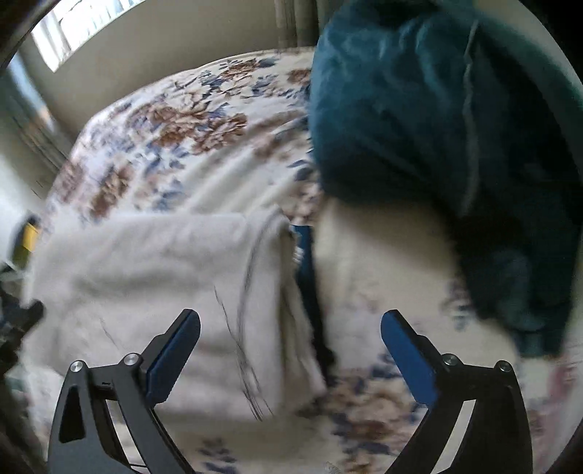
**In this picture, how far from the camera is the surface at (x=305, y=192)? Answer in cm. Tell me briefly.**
The surface at (x=305, y=192) sits about 36.9 cm away.

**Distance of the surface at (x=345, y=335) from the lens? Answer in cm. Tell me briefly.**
Approximately 29.2 cm.

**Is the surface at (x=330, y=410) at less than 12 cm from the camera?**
no

